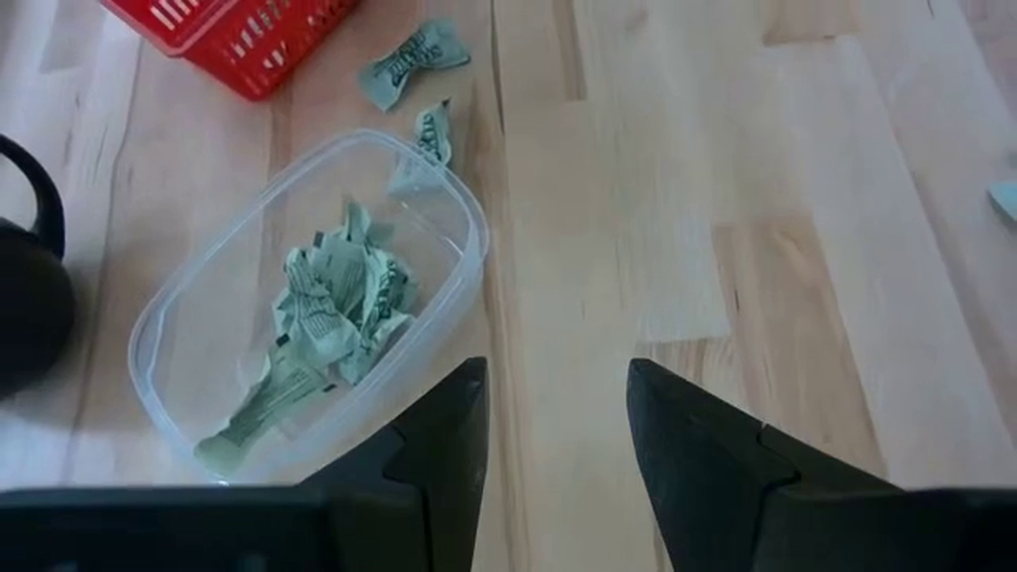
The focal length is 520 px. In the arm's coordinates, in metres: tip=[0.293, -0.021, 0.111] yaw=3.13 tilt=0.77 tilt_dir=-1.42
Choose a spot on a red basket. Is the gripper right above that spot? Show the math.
Red basket: at (245, 38)
Spot straight below the gripper: (581, 443)
Error right in the image ≈ -0.157 m
Error up in the image ≈ 0.194 m
Image right, in the arm's axes = (cos(yaw), sin(yaw)) = (cos(3.13), sin(3.13)) = (-1.000, 0.012)
Image up, in the arm's axes = (-sin(yaw), cos(yaw)) = (-0.012, -1.000)
Move = error right · image right + error up · image up = -0.157 · (-1.000, 0.012) + 0.194 · (-0.012, -1.000) = (0.155, -0.196) m
Goal = tip + move = (0.293, -0.021) + (0.155, -0.196) = (0.448, -0.217) m
Distance to move = √(0.155² + (-0.196)²) = 0.250 m
Lined up (within 0.02 m)? 0.250 ≥ 0.02, so no
